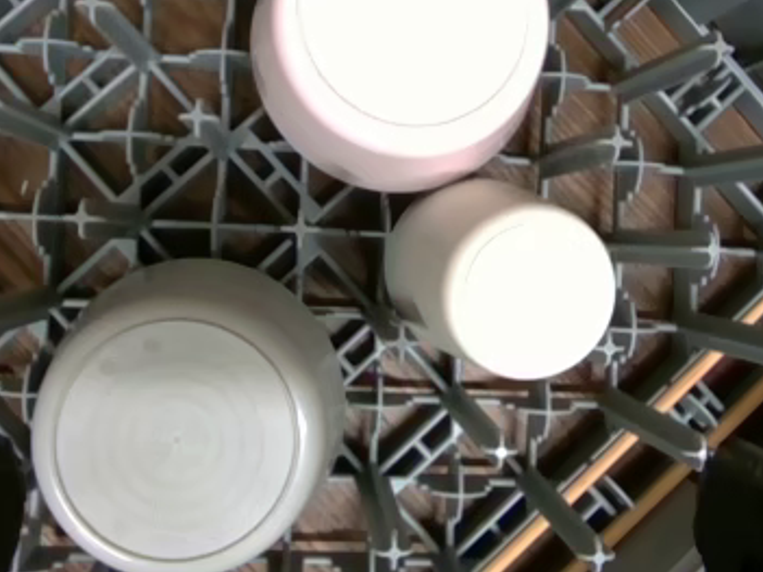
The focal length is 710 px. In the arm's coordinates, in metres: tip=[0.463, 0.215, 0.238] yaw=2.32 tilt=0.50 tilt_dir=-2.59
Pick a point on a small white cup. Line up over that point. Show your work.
Small white cup: pixel (498, 264)
Where the gripper would land: (310, 330)
Error right in the image ~ 0.057 m
Error up in the image ~ 0.026 m
Image right, in the arm's axes = (cos(yaw), sin(yaw)) = (cos(2.32), sin(2.32)) = (-0.681, 0.732)
Image up, in the arm's axes = (-sin(yaw), cos(yaw)) = (-0.732, -0.681)
Move = error right * image right + error up * image up = 0.057 * (-0.681, 0.732) + 0.026 * (-0.732, -0.681) = (-0.058, 0.024) m
Target = tip + move = (0.463, 0.215) + (-0.058, 0.024) = (0.405, 0.239) m
Length of the move = sqrt((-0.058)**2 + 0.024**2) = 0.063 m
Already lined up (within 0.02 m)? 0.063 >= 0.02, so no
